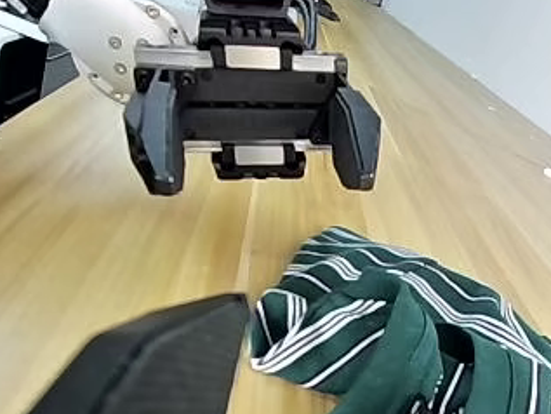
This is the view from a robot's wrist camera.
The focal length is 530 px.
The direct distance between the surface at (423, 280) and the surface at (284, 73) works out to 0.13 meters.
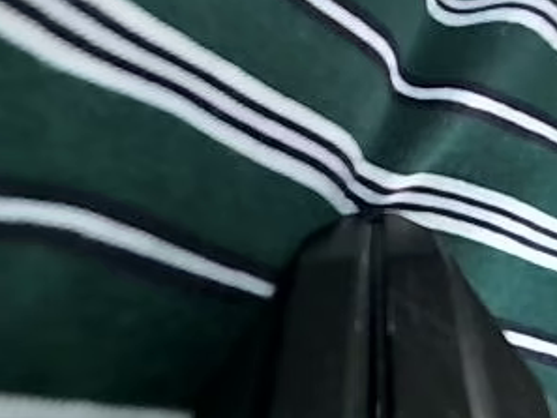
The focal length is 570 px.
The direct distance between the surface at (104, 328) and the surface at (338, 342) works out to 0.03 meters.
